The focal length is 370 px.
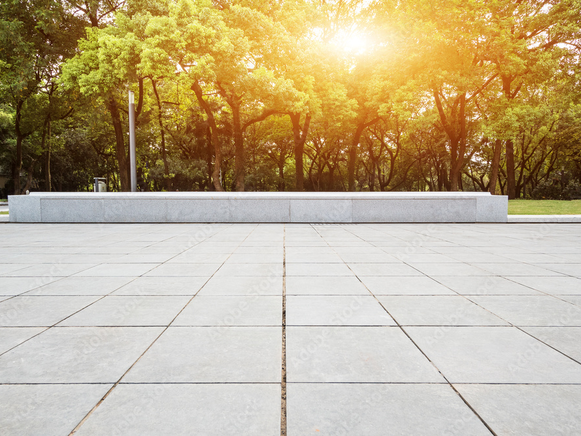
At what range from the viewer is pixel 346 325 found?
3.31m

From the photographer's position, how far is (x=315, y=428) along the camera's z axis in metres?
1.91

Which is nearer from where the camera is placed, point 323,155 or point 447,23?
point 447,23

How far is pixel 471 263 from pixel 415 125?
26662mm

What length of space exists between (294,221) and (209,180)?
22.7m

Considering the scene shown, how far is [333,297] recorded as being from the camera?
4129mm

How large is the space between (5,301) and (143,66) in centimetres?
1405

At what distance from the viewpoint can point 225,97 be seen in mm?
20320

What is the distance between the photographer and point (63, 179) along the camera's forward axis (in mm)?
37937

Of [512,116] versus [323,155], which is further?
[323,155]

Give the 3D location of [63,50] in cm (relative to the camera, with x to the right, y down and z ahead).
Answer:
(-1339, -984, 2151)

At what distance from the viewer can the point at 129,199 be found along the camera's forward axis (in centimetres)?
1258

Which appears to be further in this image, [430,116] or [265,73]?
[430,116]

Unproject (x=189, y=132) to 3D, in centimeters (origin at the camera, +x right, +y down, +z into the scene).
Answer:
(-898, -757, 3272)

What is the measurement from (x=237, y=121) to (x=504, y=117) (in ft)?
46.1

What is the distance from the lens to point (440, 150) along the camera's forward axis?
37475mm

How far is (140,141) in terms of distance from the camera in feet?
102

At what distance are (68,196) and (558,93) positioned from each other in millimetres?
28810

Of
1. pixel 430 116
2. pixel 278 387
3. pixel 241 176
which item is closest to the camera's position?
pixel 278 387

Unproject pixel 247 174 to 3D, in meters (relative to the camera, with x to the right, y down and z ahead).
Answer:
(-4.14, -4.11, 35.47)

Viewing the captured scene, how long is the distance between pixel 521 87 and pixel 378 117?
871 cm

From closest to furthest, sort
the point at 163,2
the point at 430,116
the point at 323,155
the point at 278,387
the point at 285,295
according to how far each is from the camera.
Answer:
the point at 278,387, the point at 285,295, the point at 163,2, the point at 430,116, the point at 323,155

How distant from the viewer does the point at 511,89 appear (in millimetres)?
23772
